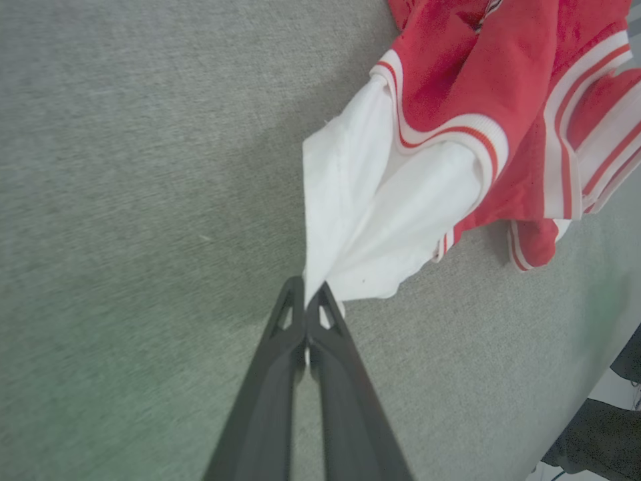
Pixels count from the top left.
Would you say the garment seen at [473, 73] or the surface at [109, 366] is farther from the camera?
The garment seen at [473, 73], it's more distant.
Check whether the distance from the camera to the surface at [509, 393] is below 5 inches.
nope
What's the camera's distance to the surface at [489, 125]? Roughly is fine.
Approximately 5 inches.
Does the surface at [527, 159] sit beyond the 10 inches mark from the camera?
nope
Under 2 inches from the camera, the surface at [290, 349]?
nope
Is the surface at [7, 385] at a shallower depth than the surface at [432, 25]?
yep
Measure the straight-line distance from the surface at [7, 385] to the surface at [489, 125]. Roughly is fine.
I get 8 inches.
